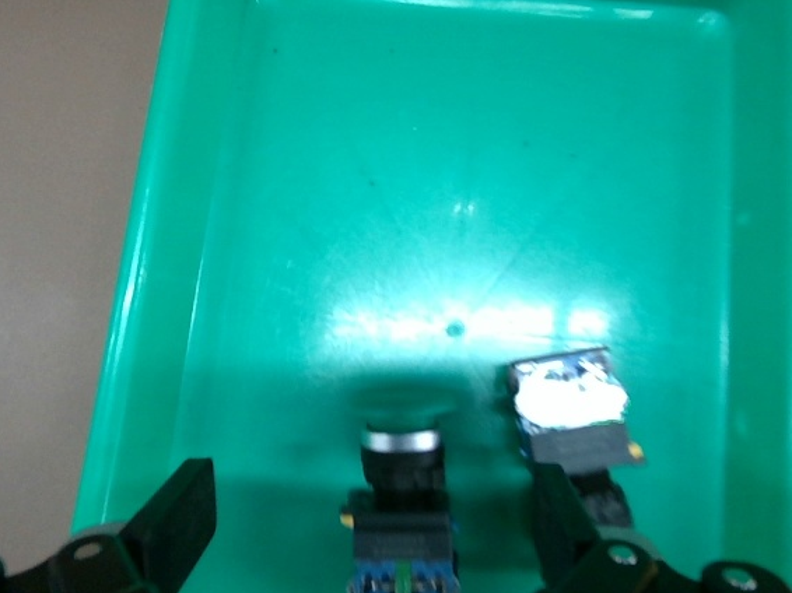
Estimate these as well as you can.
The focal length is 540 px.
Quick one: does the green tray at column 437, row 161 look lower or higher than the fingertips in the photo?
Higher

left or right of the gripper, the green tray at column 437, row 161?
Right

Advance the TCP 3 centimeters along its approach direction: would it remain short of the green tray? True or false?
True

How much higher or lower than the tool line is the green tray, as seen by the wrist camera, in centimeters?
Up 10.1 centimeters

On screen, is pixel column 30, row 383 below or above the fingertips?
Above

